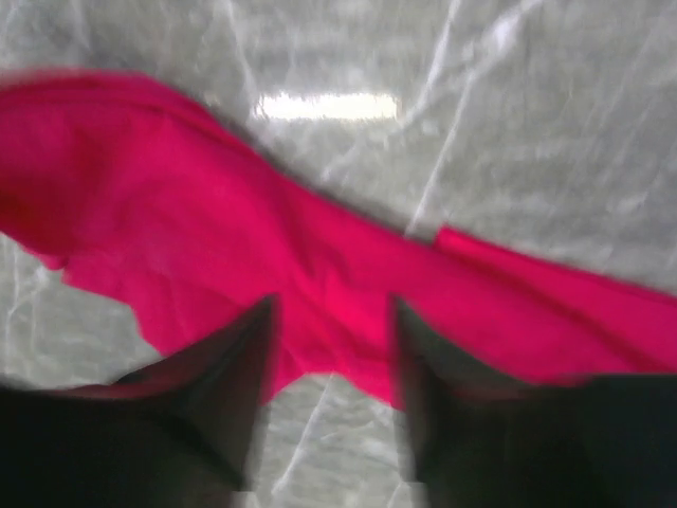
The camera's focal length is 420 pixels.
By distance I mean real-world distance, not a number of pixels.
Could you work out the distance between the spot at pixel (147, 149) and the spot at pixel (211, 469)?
8.0 inches.
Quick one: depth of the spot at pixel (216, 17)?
9.5 inches.
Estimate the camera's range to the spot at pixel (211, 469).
3.1 inches.
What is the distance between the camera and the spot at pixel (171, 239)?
10.1 inches.
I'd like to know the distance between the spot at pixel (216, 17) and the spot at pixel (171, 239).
5.3 inches.
